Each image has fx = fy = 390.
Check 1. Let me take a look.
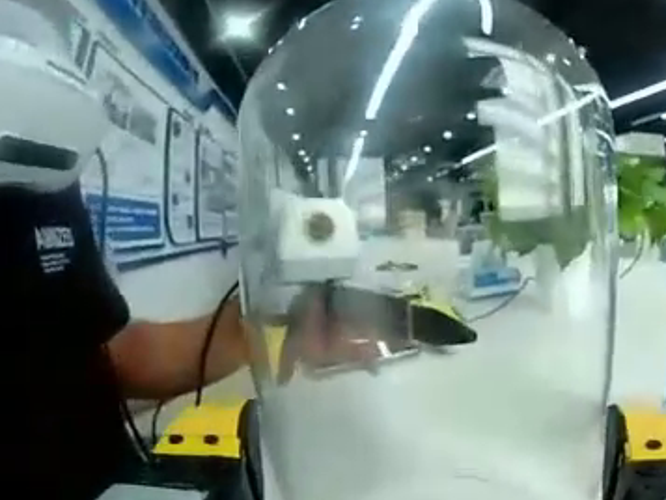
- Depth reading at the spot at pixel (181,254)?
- Roughly 3.25 meters.
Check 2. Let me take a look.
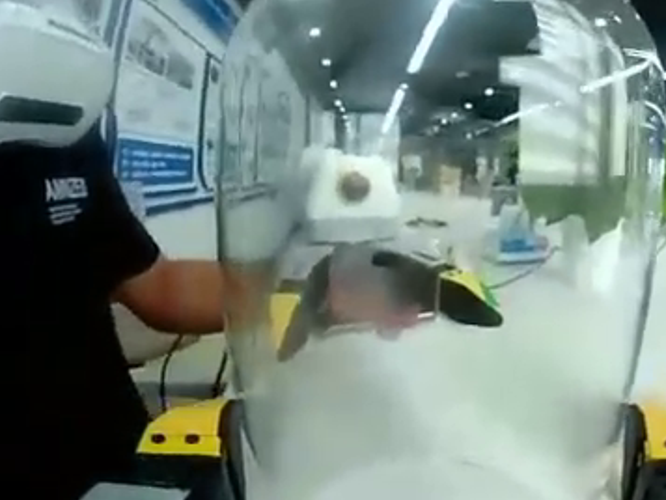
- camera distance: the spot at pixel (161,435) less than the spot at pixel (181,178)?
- Yes.
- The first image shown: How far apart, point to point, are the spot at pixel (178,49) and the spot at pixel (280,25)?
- Roughly 1.06 meters.
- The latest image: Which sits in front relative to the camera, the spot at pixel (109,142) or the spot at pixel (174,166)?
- That would be the spot at pixel (109,142).
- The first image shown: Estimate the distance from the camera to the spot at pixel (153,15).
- I'd estimate 2.29 meters.
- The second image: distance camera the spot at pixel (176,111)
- 2.45 meters from the camera.
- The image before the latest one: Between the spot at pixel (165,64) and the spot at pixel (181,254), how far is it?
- The distance is about 1.55 meters.
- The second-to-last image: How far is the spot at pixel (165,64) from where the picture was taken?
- It's 2.68 meters away.
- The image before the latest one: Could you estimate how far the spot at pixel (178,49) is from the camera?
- The depth is 2.89 meters.
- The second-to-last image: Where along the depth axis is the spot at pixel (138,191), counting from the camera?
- It's roughly 2.44 meters from the lens.
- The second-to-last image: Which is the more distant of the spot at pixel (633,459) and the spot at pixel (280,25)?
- I'd go with the spot at pixel (280,25).
